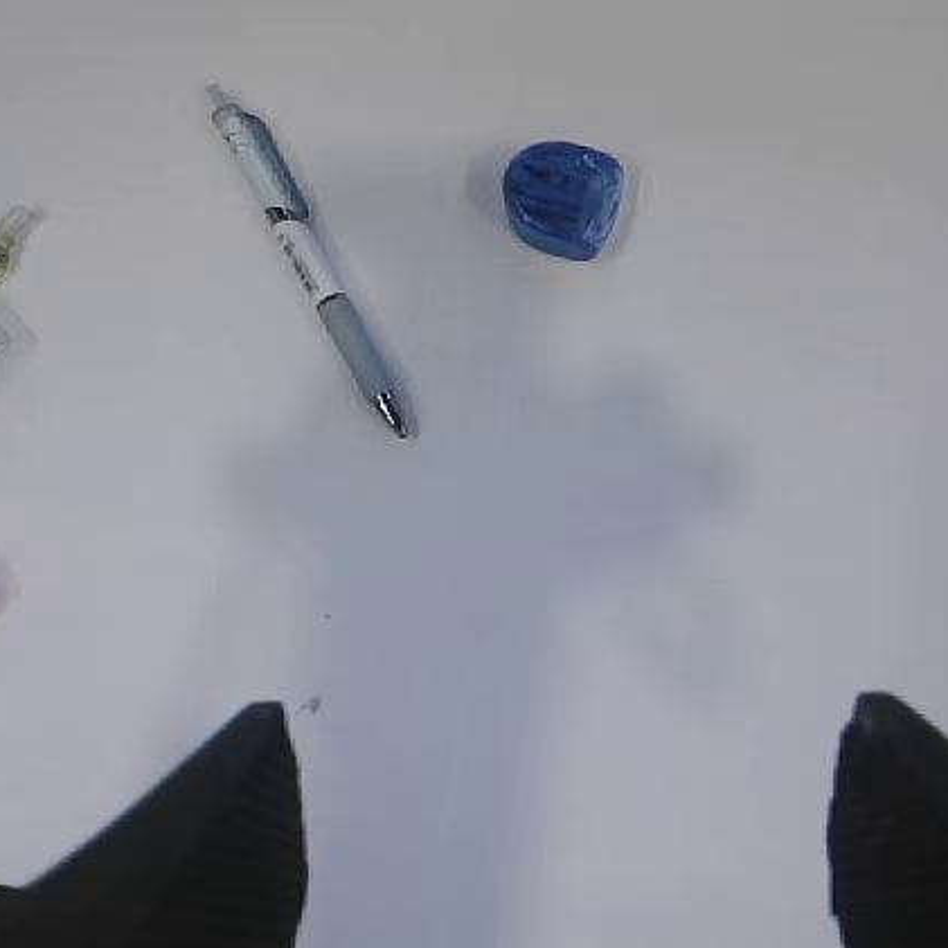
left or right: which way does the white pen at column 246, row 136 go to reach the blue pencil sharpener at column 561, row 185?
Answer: Right.
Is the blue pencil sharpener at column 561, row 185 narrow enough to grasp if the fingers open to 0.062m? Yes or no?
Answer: Yes.
